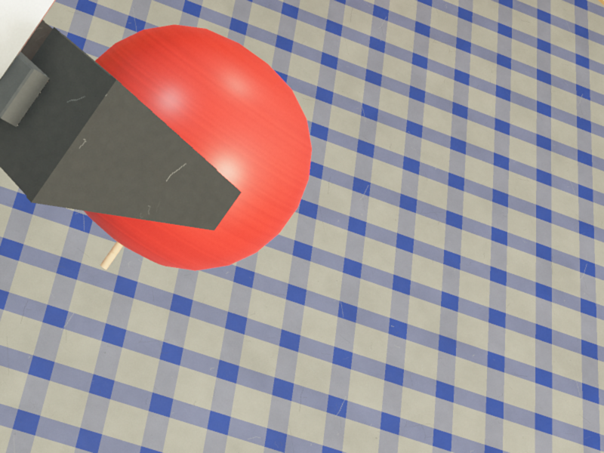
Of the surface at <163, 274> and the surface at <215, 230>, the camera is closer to the surface at <215, 230>.
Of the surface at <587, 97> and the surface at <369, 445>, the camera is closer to the surface at <369, 445>.
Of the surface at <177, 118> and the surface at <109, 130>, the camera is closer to the surface at <109, 130>.
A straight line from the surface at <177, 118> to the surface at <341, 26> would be 4 ft long.
